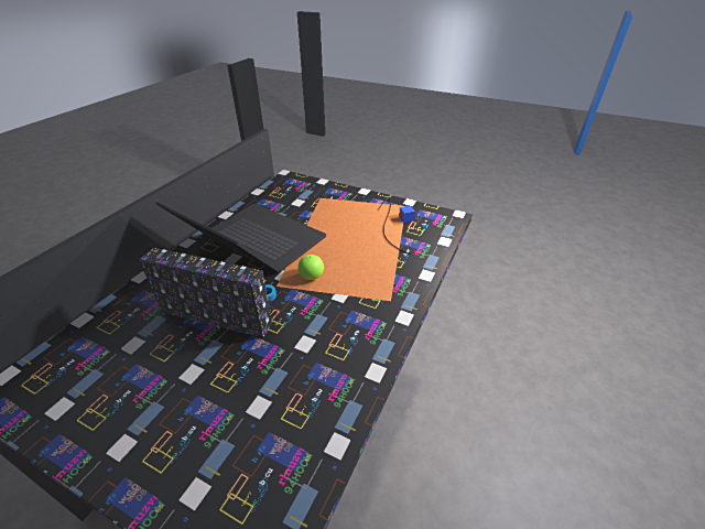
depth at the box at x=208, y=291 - 0.96 meters
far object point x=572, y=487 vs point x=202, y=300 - Point x=572, y=487
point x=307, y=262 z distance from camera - 1.14 meters
